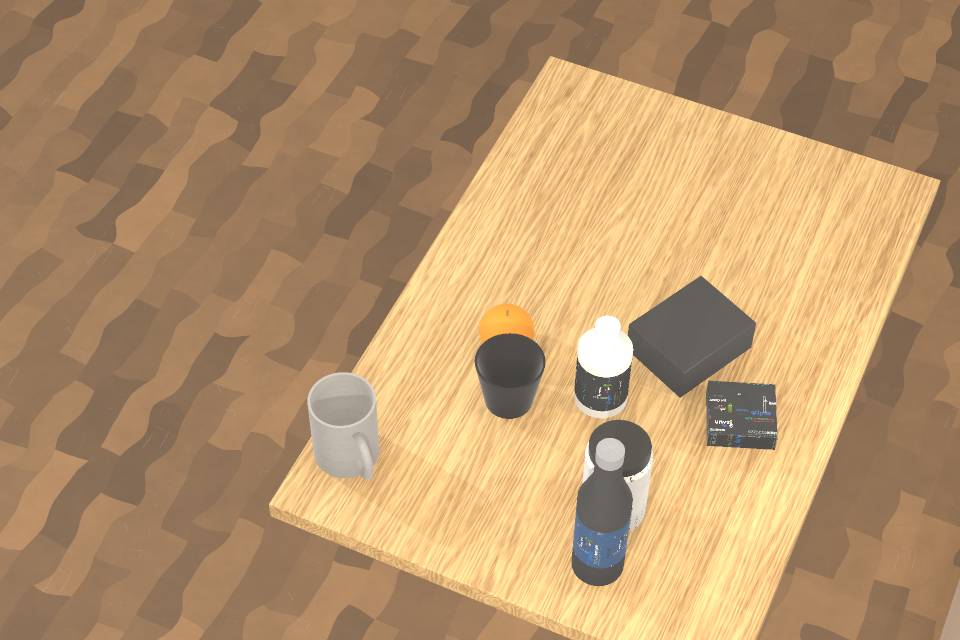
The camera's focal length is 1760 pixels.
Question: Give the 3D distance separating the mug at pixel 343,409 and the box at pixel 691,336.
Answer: 0.43 m

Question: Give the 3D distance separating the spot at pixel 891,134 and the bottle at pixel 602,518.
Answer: 1.65 m

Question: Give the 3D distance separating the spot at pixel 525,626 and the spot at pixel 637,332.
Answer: 0.68 m

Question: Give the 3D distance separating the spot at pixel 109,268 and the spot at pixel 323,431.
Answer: 1.19 m

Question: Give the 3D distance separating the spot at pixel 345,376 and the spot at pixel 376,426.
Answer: 0.07 m

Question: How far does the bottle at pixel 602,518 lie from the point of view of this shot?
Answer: 1.88 m

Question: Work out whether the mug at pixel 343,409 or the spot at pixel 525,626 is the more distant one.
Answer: the spot at pixel 525,626

